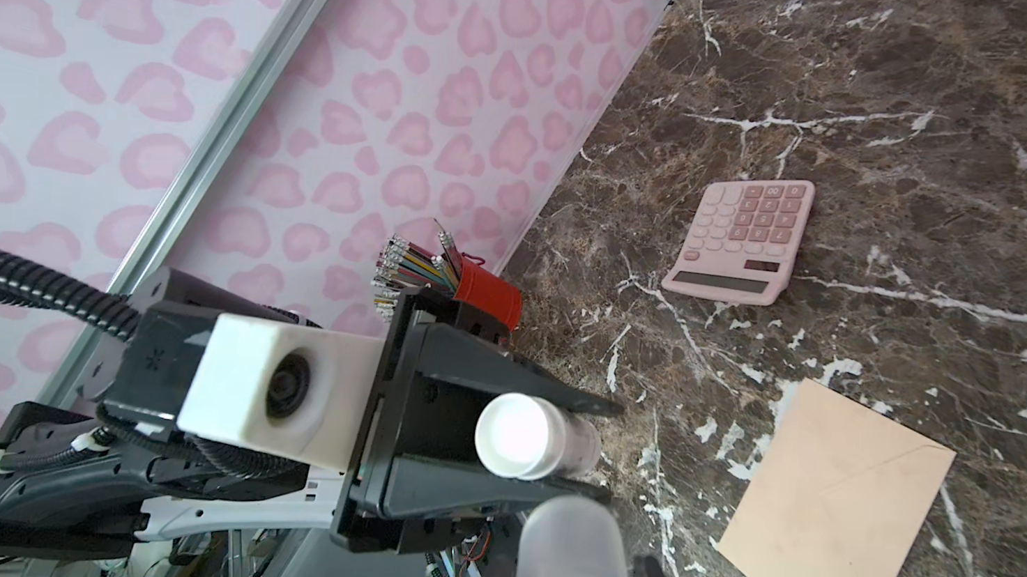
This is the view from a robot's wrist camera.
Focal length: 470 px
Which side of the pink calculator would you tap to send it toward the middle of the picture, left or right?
right

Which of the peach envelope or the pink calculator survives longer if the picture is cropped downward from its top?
the peach envelope

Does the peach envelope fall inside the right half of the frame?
yes

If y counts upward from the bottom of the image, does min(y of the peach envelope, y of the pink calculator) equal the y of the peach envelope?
yes

